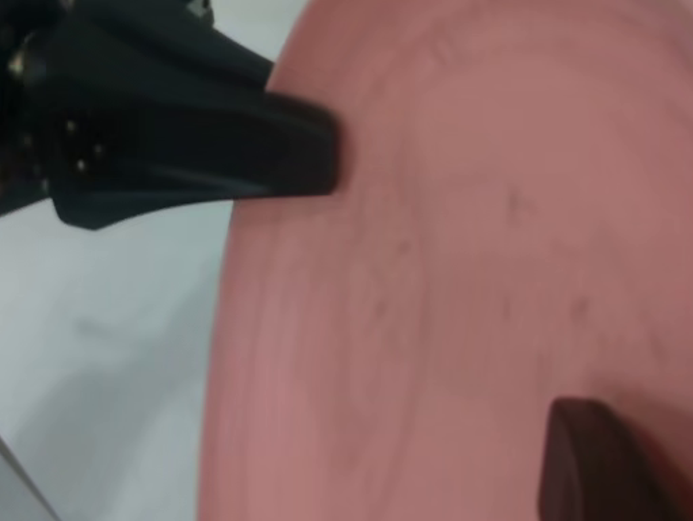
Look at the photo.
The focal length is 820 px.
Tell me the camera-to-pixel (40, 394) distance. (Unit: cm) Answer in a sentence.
Pixel (40, 394) has a depth from the camera of 58.7 cm.

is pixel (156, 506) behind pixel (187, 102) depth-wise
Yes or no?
yes

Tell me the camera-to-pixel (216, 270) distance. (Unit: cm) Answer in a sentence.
The depth of pixel (216, 270) is 51.6 cm.

